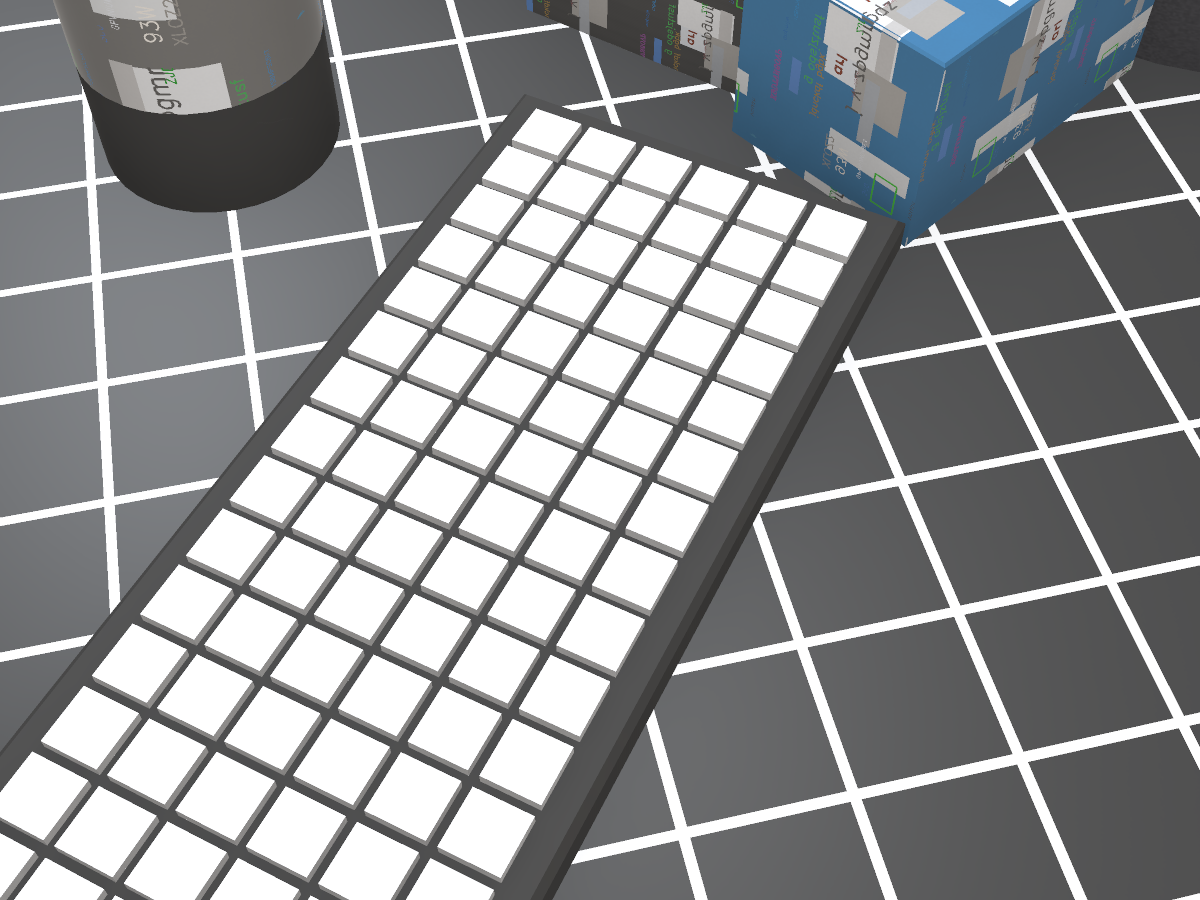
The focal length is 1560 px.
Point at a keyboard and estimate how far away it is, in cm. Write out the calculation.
Position in the image: (454, 543)
Edges: (242, 449), (670, 677)
Apparent size = sqrt((670 - 242)**2 + (677 - 449)**2) = 485 px
True size ~ 13.0 cm
Depth = focal length * true size / apparent size = 1560 * 13.0 / 485 = 41.8 cm
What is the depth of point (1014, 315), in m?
0.461
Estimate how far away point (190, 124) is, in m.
0.458
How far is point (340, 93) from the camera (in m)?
0.520
